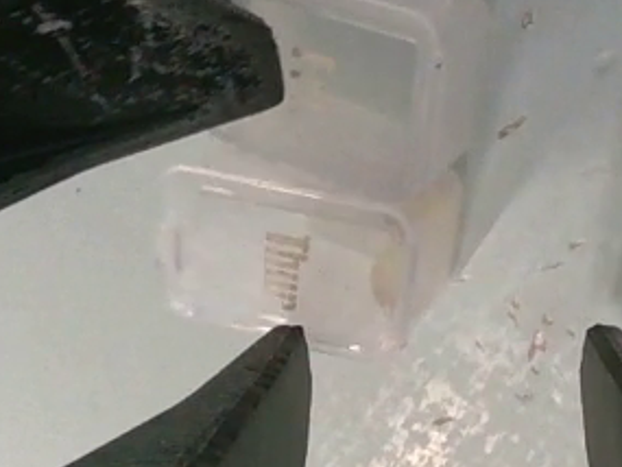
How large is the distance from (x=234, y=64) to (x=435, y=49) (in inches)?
1.18

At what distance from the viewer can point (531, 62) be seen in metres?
0.140

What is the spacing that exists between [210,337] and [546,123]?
0.095 metres

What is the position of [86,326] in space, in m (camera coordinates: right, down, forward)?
(-0.051, 0.022, 0.230)

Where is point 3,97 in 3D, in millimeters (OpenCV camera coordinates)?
(-37, -17, 123)

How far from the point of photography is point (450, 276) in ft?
0.541

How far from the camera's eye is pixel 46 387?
0.249m

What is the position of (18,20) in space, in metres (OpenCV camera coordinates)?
(-0.034, -0.025, 0.118)

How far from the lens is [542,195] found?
5.83 inches

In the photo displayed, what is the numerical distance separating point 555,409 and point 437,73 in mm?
65

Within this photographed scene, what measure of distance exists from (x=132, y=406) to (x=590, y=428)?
13.1cm

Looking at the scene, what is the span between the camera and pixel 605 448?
121 millimetres

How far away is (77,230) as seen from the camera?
21.7 centimetres

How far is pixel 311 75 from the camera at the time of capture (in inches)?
5.75

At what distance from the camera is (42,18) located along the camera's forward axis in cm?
11.9

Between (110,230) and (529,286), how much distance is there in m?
0.097

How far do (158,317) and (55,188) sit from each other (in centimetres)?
3.6

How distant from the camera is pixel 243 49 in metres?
0.129
